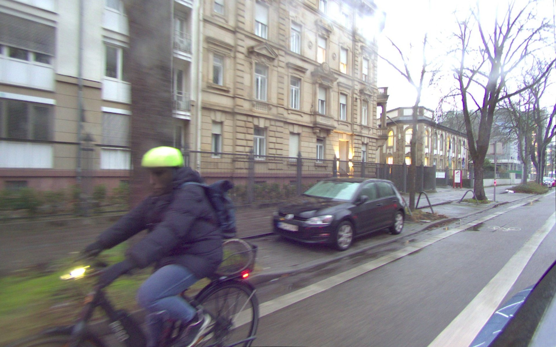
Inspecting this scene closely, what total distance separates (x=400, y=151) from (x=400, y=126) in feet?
10.3

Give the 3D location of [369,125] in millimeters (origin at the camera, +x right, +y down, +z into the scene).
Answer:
(8849, -4027, 26742)

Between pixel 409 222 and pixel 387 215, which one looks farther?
pixel 409 222

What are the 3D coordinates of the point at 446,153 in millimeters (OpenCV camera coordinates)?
(24872, -2292, 41535)

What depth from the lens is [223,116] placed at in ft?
53.9

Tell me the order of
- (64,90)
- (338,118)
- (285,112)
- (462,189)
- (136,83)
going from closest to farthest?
(136,83) → (64,90) → (285,112) → (338,118) → (462,189)

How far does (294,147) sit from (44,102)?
14140mm

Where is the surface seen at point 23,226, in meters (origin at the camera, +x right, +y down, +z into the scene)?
(-5.38, 1.17, 6.17)

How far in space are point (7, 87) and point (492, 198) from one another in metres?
24.9

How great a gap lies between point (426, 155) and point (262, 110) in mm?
26983

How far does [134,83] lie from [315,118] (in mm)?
18783

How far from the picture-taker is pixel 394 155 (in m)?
37.7

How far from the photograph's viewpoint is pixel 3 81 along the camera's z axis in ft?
34.1

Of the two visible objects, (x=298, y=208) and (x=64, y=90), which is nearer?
(x=298, y=208)

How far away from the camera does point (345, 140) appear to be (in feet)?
83.8

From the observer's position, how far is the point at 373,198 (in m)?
7.23

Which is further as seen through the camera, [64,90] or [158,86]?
[64,90]

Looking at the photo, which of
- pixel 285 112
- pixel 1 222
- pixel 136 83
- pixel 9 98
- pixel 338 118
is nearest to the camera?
pixel 136 83

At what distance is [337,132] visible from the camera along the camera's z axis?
23.7 m

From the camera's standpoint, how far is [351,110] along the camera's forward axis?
25163 mm

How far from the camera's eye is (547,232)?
7.59 meters

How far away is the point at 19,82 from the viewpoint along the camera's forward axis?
35.2 ft

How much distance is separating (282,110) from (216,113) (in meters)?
4.98
